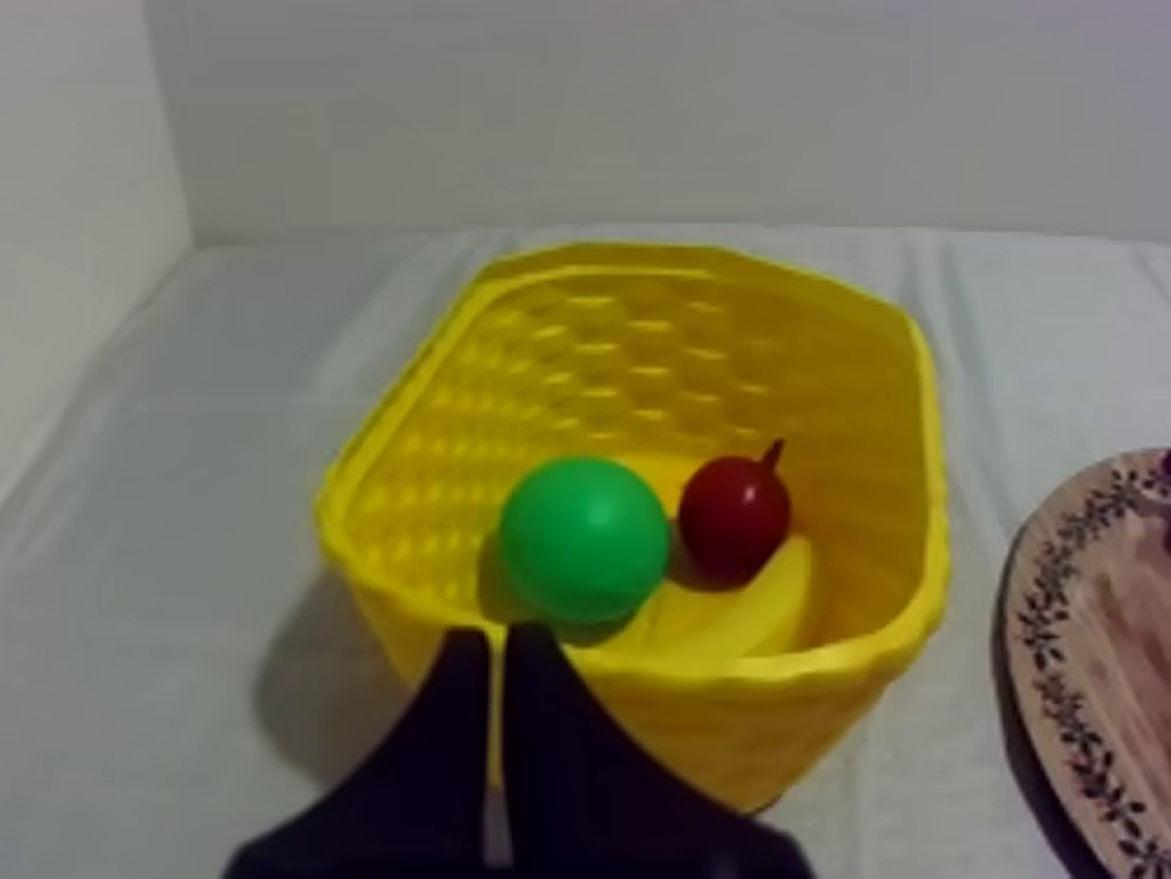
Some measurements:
Query: Give your best guess for how wide the red fruit is. [inches]
Result: 1.8
Query: i need the depth for the yellow basket
[inches]
Result: 15.9
